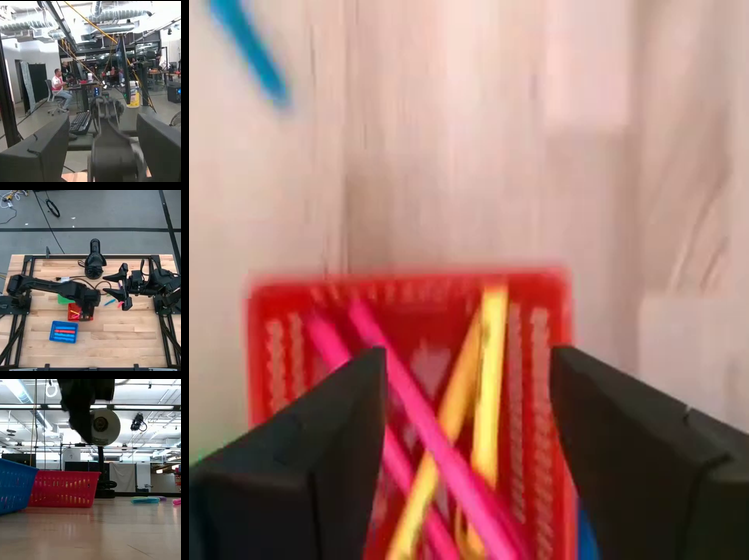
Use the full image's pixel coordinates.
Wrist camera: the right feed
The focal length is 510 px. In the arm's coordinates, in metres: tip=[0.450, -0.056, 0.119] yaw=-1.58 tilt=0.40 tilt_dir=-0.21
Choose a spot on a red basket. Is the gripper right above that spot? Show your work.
Red basket: pixel (275, 336)
Going straight down, the gripper lands at: (428, 338)
Error right in the image ~ -0.059 m
Error up in the image ~ 0.003 m
Image right, in the arm's axes = (cos(yaw), sin(yaw)) = (cos(-1.58), sin(-1.58)) = (-0.009, -1.000)
Image up, in the arm's axes = (-sin(yaw), cos(yaw)) = (1.000, -0.009)
Move = error right * image right + error up * image up = -0.059 * (-0.009, -1.000) + 0.003 * (1.000, -0.009) = (0.004, 0.059) m
Target = tip + move = (0.450, -0.056) + (0.004, 0.059) = (0.454, 0.003) m
Length of the move = sqrt(0.004**2 + 0.059**2) = 0.059 m
Lined up (within 0.02 m)? 0.059 >= 0.02, so no
